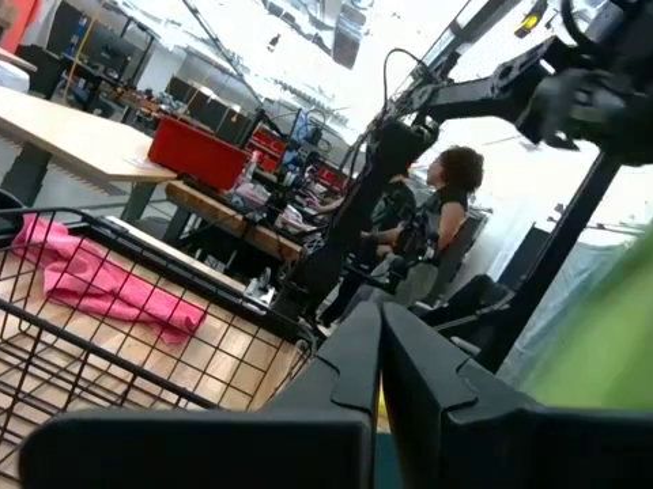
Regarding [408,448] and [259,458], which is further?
[408,448]

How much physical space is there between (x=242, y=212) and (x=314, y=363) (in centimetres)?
186.9

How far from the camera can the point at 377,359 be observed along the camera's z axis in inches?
2.97

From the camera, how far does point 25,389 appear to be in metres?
0.37

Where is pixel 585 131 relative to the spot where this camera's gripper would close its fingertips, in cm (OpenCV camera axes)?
(18.6, -10.8, 22.3)

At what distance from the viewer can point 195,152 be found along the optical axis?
6.872 feet

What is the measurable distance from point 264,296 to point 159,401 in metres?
0.43

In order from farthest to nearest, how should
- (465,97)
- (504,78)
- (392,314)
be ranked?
(465,97) > (504,78) > (392,314)

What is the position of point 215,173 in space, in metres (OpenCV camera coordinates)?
(-0.527, -0.340, 2.128)

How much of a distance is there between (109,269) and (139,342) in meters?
0.15

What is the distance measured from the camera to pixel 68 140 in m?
1.50

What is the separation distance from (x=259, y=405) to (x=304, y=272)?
273mm

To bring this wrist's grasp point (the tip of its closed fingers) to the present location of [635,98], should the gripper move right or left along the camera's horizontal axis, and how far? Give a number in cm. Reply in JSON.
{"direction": "right", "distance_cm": 21.3}

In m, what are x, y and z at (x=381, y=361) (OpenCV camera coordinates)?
(0.011, 0.024, 0.088)

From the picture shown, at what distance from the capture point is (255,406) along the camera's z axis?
1.708ft

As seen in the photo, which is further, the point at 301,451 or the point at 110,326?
the point at 110,326

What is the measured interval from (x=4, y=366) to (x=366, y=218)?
0.52m

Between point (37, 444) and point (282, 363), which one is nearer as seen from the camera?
point (37, 444)

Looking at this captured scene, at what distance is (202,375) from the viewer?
1.686ft

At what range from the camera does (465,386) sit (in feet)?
0.21

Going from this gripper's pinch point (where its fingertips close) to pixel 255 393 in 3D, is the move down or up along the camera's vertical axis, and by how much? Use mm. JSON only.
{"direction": "down", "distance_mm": 166}

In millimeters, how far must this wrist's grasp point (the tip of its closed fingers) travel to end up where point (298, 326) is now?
607

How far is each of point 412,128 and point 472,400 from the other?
680mm

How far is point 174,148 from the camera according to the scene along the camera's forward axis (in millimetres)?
2076

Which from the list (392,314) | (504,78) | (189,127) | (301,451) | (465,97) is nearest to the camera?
(301,451)

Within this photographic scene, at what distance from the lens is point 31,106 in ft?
5.77

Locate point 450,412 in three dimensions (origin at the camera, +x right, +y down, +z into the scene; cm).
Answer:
(1.7, 2.3, 5.8)
